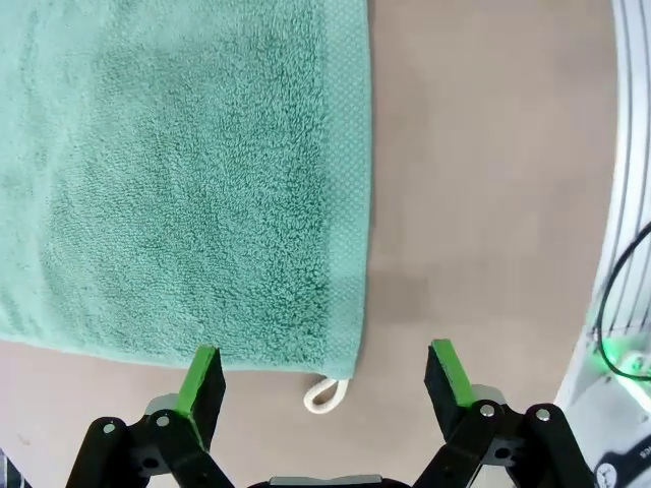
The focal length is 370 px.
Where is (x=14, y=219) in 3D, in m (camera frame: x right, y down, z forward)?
(-0.189, -0.020, 0.169)

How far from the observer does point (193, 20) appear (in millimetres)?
130

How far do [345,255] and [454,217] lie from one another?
52 mm

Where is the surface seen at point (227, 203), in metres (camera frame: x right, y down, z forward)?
(-0.042, -0.021, 0.159)

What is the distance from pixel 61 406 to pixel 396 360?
10.51 inches

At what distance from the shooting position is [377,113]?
0.467ft

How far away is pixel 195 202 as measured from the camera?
0.524 feet

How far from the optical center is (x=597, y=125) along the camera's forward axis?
133 mm

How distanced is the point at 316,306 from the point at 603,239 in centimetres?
15.4

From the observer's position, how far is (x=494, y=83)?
0.436 ft

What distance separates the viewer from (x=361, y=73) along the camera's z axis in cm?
13.6

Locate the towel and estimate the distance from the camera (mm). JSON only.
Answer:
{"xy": [183, 172], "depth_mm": 155}

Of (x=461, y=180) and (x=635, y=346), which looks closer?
(x=461, y=180)

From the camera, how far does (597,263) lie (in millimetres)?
158

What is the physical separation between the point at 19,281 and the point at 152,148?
14.5cm

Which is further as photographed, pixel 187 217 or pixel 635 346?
pixel 635 346

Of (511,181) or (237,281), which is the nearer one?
(511,181)

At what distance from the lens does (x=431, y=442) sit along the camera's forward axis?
0.211m
